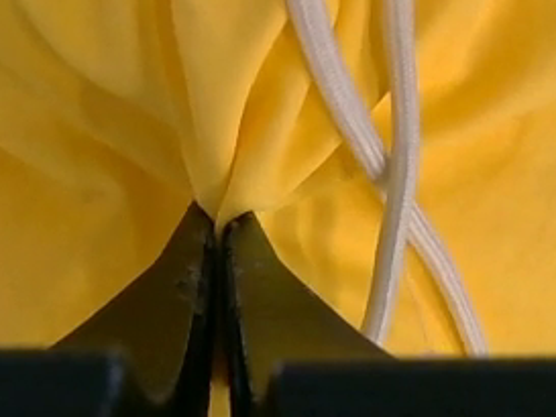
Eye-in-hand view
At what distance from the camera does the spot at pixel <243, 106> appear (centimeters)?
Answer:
Maybe 13.5 centimeters.
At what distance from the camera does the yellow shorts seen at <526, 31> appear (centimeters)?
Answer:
Maybe 16.9 centimeters.
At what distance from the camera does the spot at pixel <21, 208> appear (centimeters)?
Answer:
Maybe 15.4 centimeters.
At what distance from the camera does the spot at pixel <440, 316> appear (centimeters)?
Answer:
Maybe 18.2 centimeters.
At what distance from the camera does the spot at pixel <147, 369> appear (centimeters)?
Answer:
Maybe 7.5 centimeters.
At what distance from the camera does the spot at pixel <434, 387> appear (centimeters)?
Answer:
Maybe 3.5 centimeters.
